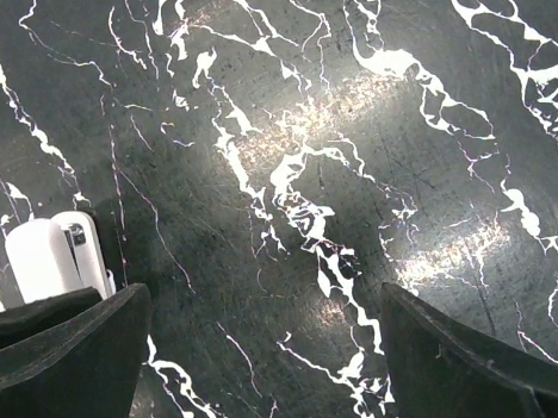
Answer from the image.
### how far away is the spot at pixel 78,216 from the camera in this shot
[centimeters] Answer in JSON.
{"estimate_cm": 28.6}

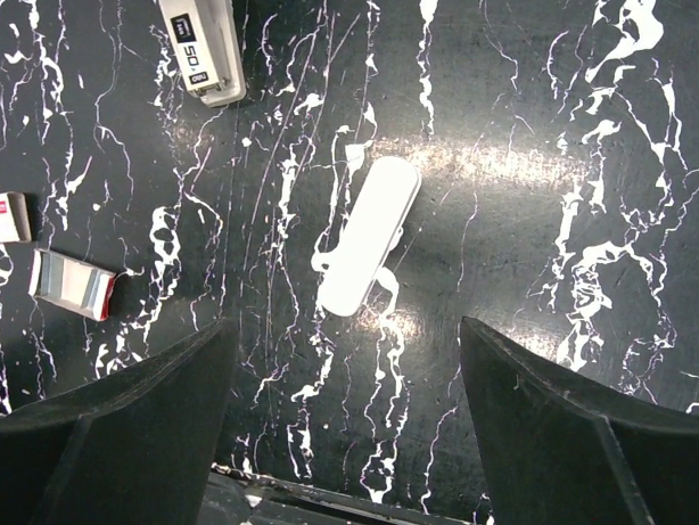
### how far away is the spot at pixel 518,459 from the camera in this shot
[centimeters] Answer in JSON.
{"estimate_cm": 9.6}

